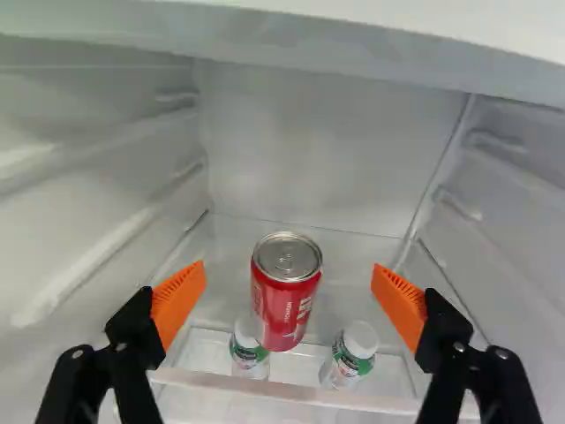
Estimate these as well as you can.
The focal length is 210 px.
Of the red drink can at (284, 291) and the surface at (505, 230), the more distant from the viewpoint is the surface at (505, 230).
Of the surface at (259, 326) and the surface at (364, 276), the more distant from the viewpoint is the surface at (364, 276).
Of the surface at (484, 397) and the surface at (408, 164), the more distant from the viewpoint is the surface at (408, 164).
